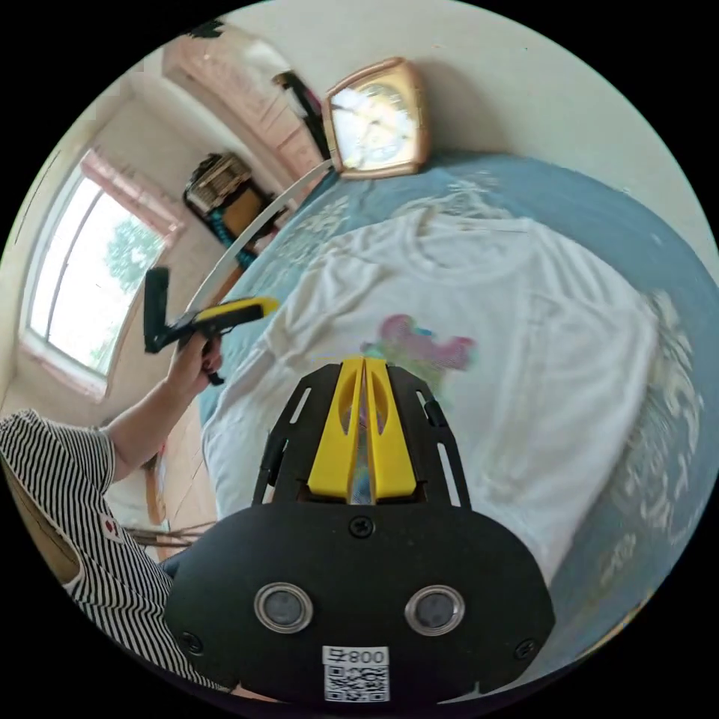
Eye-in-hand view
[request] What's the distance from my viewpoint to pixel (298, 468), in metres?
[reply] 0.063
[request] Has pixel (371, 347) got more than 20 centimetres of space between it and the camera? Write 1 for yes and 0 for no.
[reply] 1
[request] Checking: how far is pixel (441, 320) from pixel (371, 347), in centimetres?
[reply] 10.2
